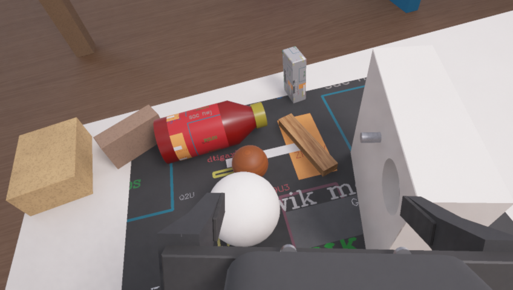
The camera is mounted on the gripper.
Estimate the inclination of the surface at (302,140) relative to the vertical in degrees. 89
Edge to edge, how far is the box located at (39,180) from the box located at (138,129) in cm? 2.2
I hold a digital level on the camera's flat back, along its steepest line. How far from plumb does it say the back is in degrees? 50
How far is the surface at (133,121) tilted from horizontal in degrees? 0
